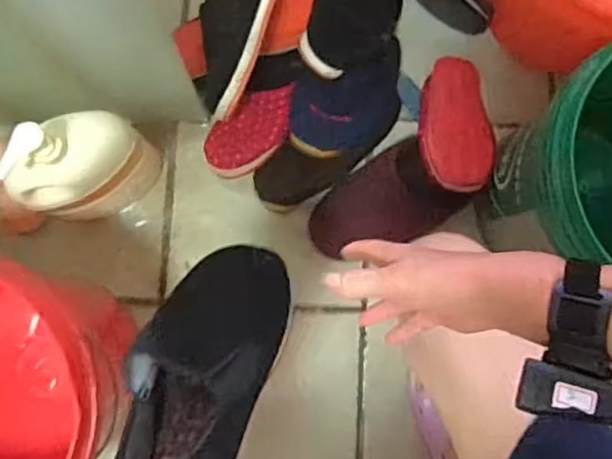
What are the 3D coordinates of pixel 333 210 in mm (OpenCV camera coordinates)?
(42, -28, 916)

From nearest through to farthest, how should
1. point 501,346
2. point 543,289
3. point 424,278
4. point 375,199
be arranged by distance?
point 543,289 → point 424,278 → point 501,346 → point 375,199

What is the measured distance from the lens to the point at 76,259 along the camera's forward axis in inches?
37.43

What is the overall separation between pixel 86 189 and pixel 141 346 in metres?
0.331

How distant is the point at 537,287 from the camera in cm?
39.6

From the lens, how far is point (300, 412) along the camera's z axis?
947 millimetres

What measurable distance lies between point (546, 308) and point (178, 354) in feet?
0.885

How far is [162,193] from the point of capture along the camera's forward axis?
0.954 m

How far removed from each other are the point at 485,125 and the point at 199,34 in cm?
43.1

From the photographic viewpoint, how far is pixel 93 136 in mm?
733

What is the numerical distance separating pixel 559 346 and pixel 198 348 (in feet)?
0.860

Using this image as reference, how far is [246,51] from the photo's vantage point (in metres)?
0.808

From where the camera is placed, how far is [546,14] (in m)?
0.786

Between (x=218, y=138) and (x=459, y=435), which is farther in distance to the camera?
(x=218, y=138)

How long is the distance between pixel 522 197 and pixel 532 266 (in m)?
0.365

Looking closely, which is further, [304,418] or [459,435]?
[304,418]

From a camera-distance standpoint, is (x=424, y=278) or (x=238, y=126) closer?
(x=424, y=278)

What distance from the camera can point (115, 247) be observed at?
948 mm

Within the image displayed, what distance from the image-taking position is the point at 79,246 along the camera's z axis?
94.9 centimetres

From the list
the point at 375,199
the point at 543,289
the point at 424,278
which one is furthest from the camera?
the point at 375,199

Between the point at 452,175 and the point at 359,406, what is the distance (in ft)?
1.197

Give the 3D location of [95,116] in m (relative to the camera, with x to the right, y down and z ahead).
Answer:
(-0.241, -0.131, 0.740)

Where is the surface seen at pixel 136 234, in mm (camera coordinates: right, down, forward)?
(-246, 6, 946)
